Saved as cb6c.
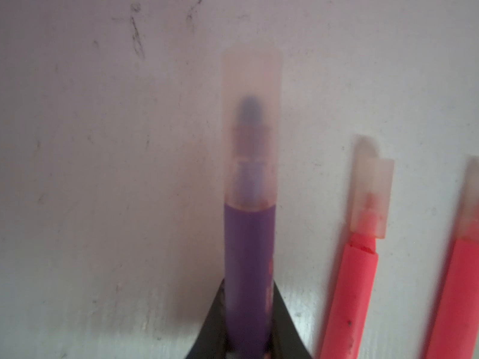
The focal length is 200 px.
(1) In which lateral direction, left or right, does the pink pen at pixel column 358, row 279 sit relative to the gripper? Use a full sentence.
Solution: Compared with the jaws, the pink pen at pixel column 358, row 279 is off to the right.
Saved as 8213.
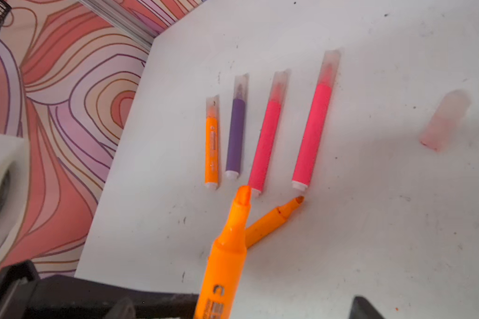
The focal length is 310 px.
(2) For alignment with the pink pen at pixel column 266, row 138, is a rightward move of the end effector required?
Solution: yes
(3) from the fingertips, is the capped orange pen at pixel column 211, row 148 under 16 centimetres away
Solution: no
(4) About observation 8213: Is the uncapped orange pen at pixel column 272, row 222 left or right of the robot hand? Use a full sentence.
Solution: Aligning the TCP with the uncapped orange pen at pixel column 272, row 222 requires a shift to the right.
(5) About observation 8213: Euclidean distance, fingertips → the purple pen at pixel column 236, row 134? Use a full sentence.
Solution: The gap from the gripper tips to the purple pen at pixel column 236, row 134 is around 28.4 centimetres.
